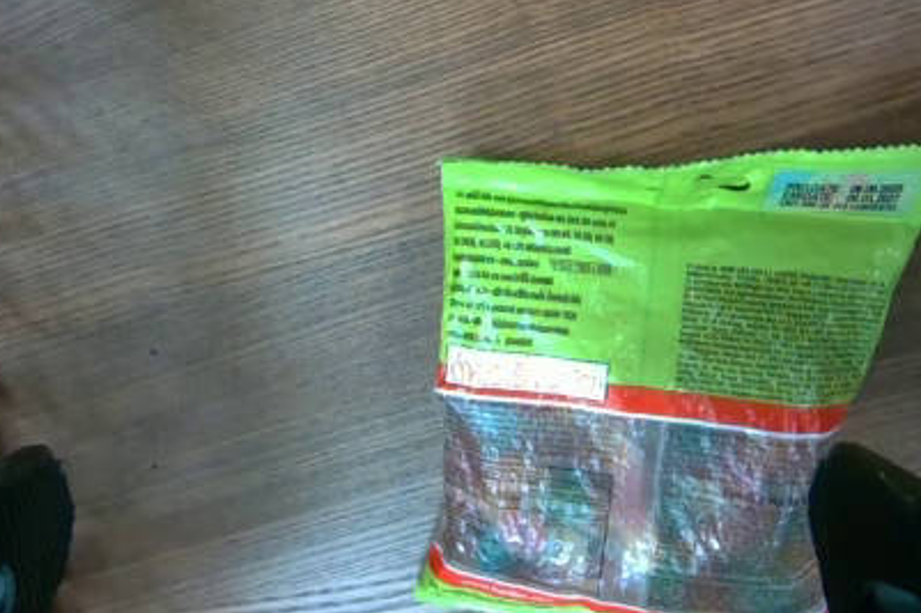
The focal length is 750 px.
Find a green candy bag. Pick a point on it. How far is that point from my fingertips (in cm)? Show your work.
Where the fingertips would meet: at (438, 486), depth ~ 9.5 cm
Green candy bag: at (674, 379), depth ~ 22.2 cm
Forward = object depth - fingertip depth = 22.2 - 9.5 = 12.7 cm
Right of the fingertips ~ 6.9 cm
Down from the fingertips ~ 1.3 cm
Straight-line distance = sqrt(forward**2 + right**2 + down**2) = sqrt(12.7**2 + 6.9**2 + 1.3**2) = 14.5 cm
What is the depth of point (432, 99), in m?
0.25
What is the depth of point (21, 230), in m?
0.28
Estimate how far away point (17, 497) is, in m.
0.09
